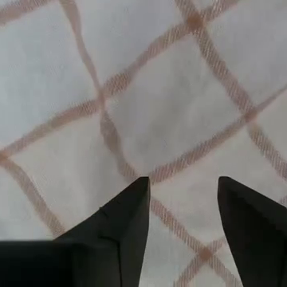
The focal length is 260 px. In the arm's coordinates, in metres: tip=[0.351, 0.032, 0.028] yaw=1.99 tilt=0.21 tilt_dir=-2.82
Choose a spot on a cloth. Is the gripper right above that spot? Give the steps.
Cloth: pixel (169, 104)
Where the gripper would land: (180, 172)
Error right in the picture: about -0.006 m
Error up in the picture: about 0.036 m
Picture right, in the arm's axes = (cos(yaw), sin(yaw)) = (cos(1.99), sin(1.99)) = (-0.407, 0.913)
Picture up, in the arm's axes = (-sin(yaw), cos(yaw)) = (-0.913, -0.407)
Move = error right * picture right + error up * picture up = -0.006 * (-0.407, 0.913) + 0.036 * (-0.913, -0.407) = (-0.030, -0.020) m
Target = tip + move = (0.351, 0.032) + (-0.030, -0.020) = (0.321, 0.012) m
Distance to move = sqrt((-0.030)^2 + (-0.020)^2) = 0.036 m
Lined up (within 0.02 m)? 0.036 >= 0.02, so no
